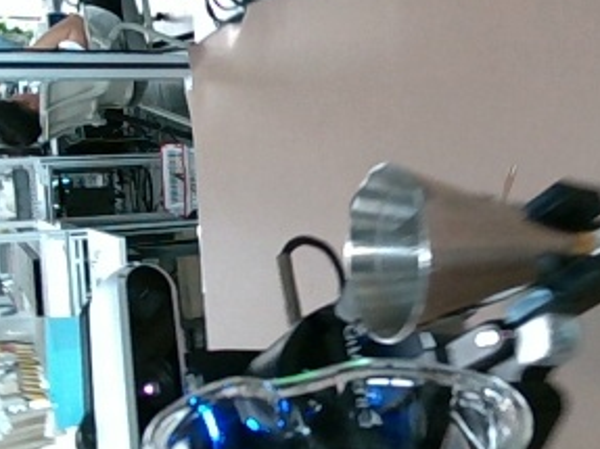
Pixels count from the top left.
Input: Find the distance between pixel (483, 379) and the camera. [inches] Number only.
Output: 5.1
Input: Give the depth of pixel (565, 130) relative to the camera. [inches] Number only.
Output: 20.2
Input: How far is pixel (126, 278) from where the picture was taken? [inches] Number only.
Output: 11.1
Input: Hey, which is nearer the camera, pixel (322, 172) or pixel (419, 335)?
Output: pixel (419, 335)
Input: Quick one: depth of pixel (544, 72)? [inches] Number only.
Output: 20.9
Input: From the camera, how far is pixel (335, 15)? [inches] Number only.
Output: 33.2
